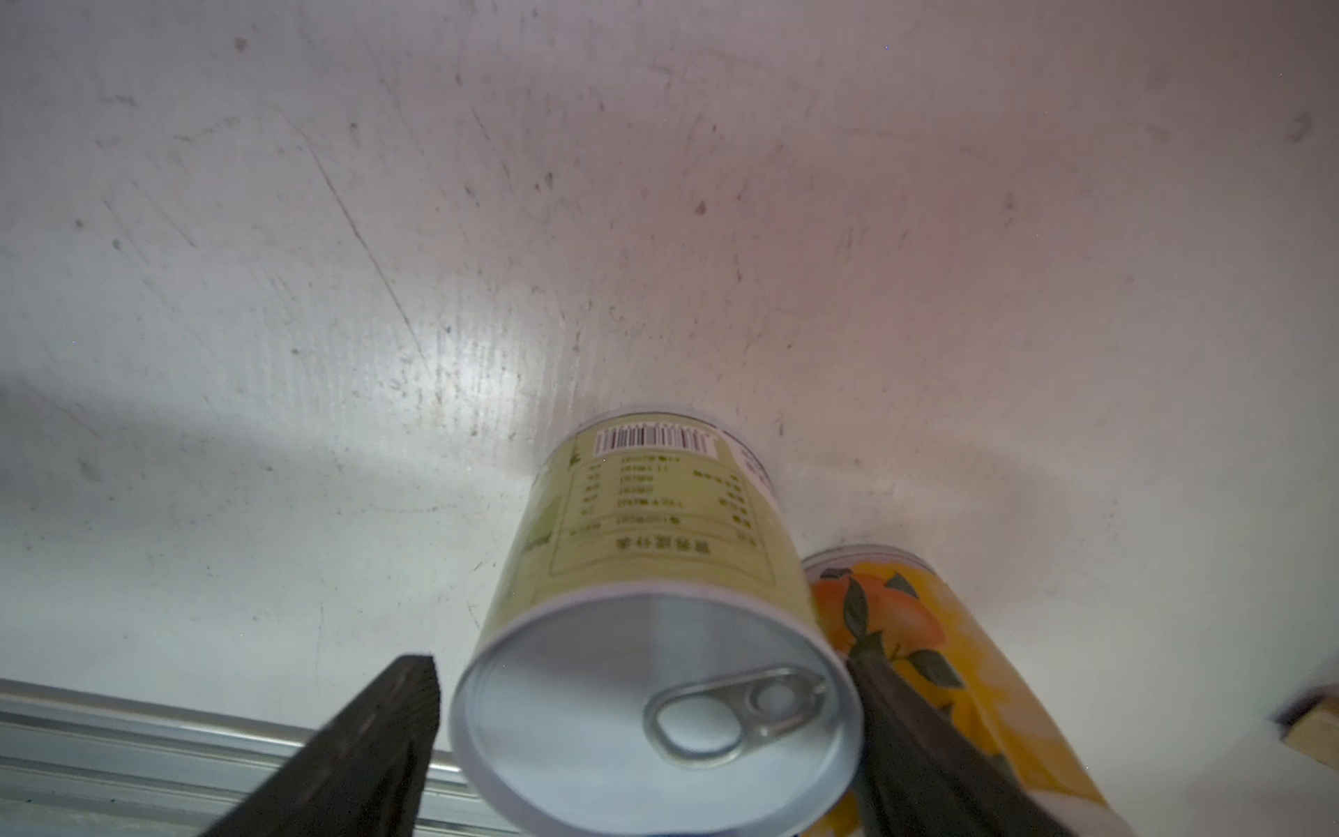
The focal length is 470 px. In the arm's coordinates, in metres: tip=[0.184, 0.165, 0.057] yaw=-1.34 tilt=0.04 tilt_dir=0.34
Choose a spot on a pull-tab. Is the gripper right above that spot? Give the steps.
Pull-tab: at (733, 715)
Going straight down, the gripper lands at: (652, 685)
Error right in the picture ≈ 0.013 m
Error up in the picture ≈ 0.009 m (measured in the arm's xy plane; from this camera angle, the point appears below the landing spot)
Picture right, in the arm's axes = (cos(yaw), sin(yaw)) = (cos(-1.34), sin(-1.34)) = (0.229, -0.973)
Picture up, in the arm's axes = (-sin(yaw), cos(yaw)) = (0.973, 0.229)
Move = error right × picture right + error up × picture up = 0.013 × (0.229, -0.973) + 0.009 × (0.973, 0.229) = (0.012, -0.011) m
Target = tip + move = (0.184, 0.165) + (0.012, -0.011) = (0.196, 0.154) m
Length of the move = √(0.012² + (-0.011)²) = 0.016 m
Lined up (within 0.02 m)? 0.016 < 0.02, so yes
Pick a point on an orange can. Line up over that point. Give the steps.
Orange can: at (943, 653)
Going straight down, the gripper lands at: (652, 685)
Error right in the picture ≈ 0.070 m
Error up in the picture ≈ -0.009 m (measured in the arm's xy plane; from this camera angle, the point appears above the landing spot)
Picture right, in the arm's axes = (cos(yaw), sin(yaw)) = (cos(-1.34), sin(-1.34)) = (0.229, -0.973)
Picture up, in the arm's axes = (-sin(yaw), cos(yaw)) = (0.973, 0.229)
Move = error right × picture right + error up × picture up = 0.070 × (0.229, -0.973) + (-0.009) × (0.973, 0.229) = (0.007, -0.070) m
Target = tip + move = (0.184, 0.165) + (0.007, -0.070) = (0.191, 0.095) m
Length of the move = √(0.007² + (-0.070)²) = 0.070 m
Lined up already (within 0.02 m)? 0.070 ≥ 0.02, so no
